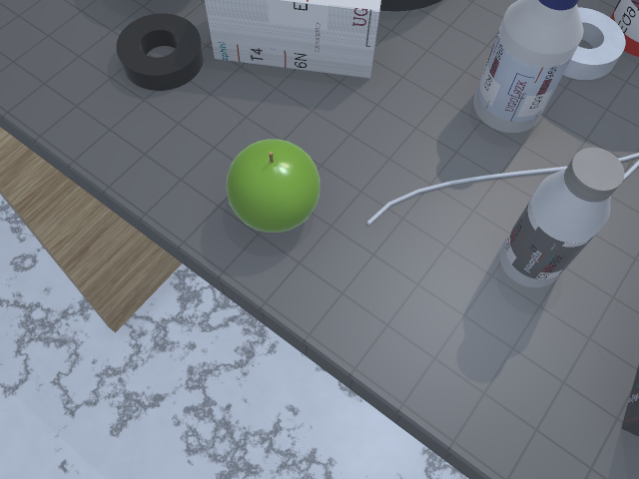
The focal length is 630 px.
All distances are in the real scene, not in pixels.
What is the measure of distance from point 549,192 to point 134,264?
909 millimetres

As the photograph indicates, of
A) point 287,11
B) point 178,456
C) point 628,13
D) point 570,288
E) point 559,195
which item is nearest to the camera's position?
point 559,195

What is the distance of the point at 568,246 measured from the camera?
15.83 inches

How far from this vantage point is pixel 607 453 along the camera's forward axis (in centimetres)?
40.8

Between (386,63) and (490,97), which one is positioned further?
(386,63)

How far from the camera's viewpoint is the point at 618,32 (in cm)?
55.7

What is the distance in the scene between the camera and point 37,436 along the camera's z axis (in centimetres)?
115.1

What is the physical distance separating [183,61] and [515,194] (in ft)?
0.970

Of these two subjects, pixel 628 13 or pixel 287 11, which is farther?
pixel 628 13

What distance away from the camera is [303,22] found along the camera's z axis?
19.83 inches

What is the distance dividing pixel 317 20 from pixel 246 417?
85.7 centimetres

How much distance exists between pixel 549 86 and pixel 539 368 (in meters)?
0.213

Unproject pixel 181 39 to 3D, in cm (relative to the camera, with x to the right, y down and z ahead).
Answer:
(-11.9, -17.3, 54.1)

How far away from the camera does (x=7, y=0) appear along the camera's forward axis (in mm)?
583

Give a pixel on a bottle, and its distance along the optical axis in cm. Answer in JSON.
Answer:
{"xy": [561, 218], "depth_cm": 38.4}

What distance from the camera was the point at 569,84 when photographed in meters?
0.553

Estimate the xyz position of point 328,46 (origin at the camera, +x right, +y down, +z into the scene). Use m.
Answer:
(0.008, -0.161, 0.523)

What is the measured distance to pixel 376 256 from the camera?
18.50 inches
